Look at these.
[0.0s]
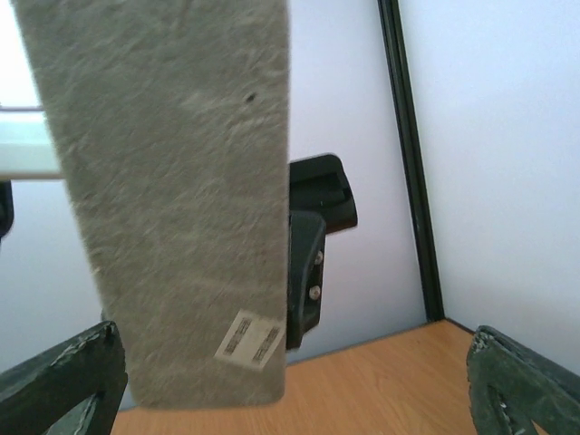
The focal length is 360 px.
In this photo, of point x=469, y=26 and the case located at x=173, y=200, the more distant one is point x=469, y=26.
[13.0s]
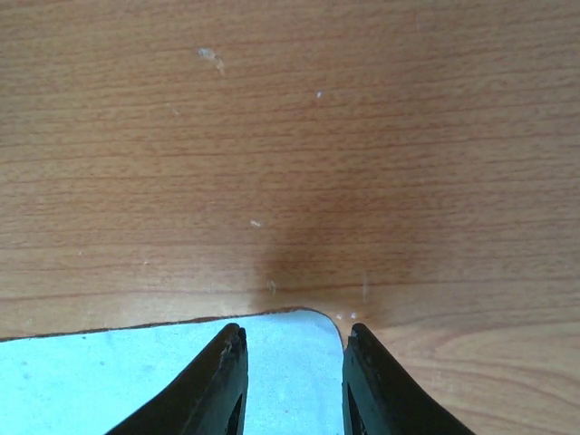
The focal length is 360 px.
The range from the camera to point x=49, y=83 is 10 cm.
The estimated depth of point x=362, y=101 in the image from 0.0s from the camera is 72 cm.
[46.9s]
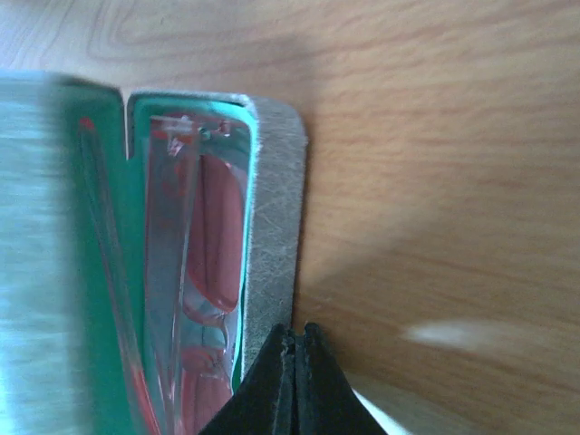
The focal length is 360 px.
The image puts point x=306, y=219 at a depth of 9 cm.
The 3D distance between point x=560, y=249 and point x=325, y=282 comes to 5 cm.
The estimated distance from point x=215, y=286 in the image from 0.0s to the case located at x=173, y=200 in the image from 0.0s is 3 cm.
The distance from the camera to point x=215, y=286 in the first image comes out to 11 cm.
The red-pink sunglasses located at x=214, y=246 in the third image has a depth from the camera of 10 cm.
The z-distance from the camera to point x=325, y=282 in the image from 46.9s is 9 cm.
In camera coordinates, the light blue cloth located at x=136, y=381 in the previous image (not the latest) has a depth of 12 cm.
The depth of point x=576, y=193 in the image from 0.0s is 43 cm.
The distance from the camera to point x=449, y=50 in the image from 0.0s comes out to 59 cm.
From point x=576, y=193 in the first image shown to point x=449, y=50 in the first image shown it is 31 cm.
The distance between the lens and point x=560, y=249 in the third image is 6 cm.
